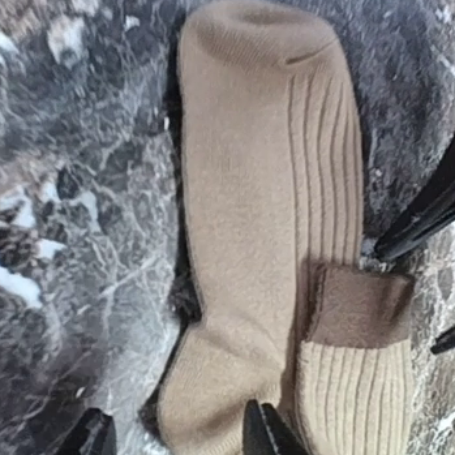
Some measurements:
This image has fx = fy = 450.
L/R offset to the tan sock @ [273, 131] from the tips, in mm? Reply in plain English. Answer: Centering the tool tip on the tan sock @ [273, 131] calls for a sideways translation of 32 mm right.
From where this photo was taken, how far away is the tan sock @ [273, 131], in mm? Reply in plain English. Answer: The range from the camera to the tan sock @ [273, 131] is 149 mm.
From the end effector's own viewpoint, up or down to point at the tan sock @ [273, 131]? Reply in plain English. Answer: To line up on the tan sock @ [273, 131], the camera view shows the gripper should go up.
